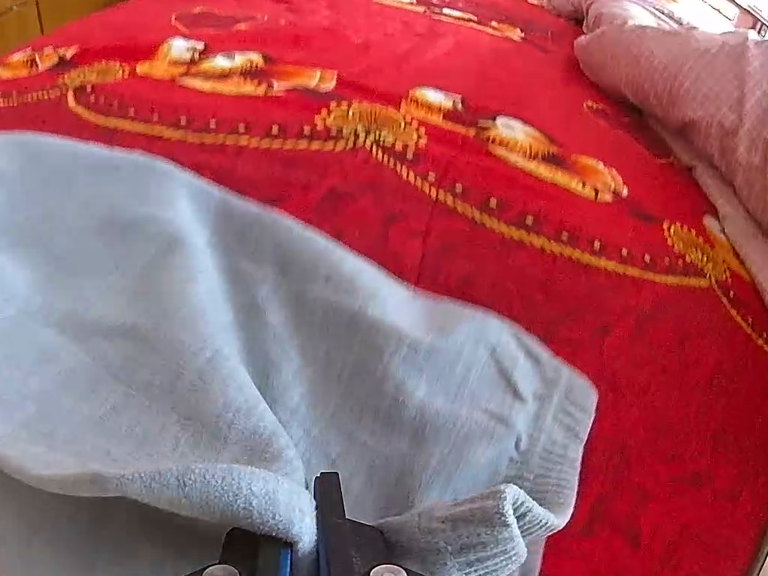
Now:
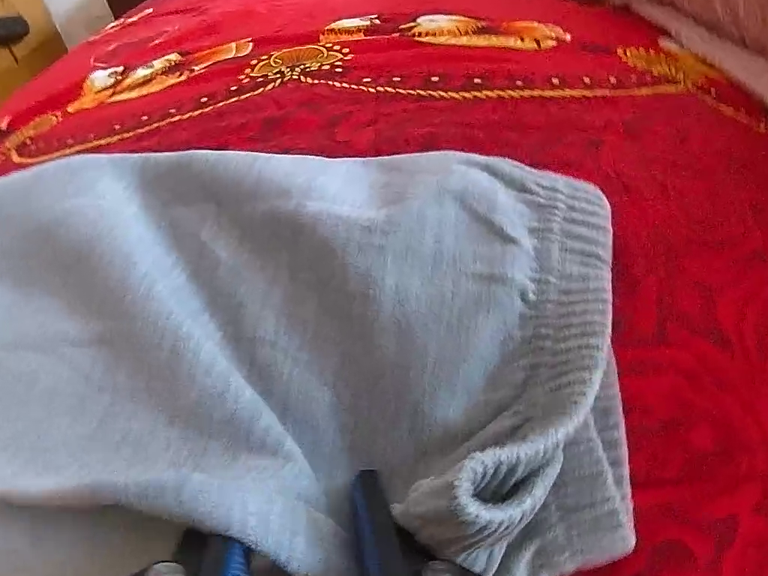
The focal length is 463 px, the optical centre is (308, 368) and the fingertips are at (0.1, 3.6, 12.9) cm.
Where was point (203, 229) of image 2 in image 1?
[260, 289]
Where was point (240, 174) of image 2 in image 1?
[316, 258]
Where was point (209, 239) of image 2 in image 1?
[263, 300]
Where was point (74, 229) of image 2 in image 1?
[133, 227]
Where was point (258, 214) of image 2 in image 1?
[319, 299]
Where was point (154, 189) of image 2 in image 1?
[225, 233]
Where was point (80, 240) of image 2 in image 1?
[135, 240]
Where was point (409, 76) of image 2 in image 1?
[471, 189]
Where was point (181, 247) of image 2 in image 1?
[234, 295]
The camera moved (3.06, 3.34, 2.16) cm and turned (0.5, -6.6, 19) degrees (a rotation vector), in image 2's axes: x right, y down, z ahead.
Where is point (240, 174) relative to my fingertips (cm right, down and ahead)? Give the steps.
Match in image 1: (316, 258)
Lens distortion: too large to triangulate
Depth: about 15.4 cm
Right of the camera: about -2.4 cm
Down from the camera: about -6.9 cm
Offset = (right, down, depth) - fingertips = (-2.4, -6.9, 15.4) - (0.1, 3.6, 12.9) = (-2.5, -10.5, 2.5) cm
Between the fingers? no
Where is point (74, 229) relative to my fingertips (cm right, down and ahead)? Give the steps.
Match in image 1: (133, 227)
Lens distortion: too large to triangulate
Depth: about 16.7 cm
Right of the camera: about -9.6 cm
Down from the camera: about -5.7 cm
Offset = (right, down, depth) - fingertips = (-9.6, -5.7, 16.7) - (0.1, 3.6, 12.9) = (-9.7, -9.3, 3.8) cm
Between the fingers? no
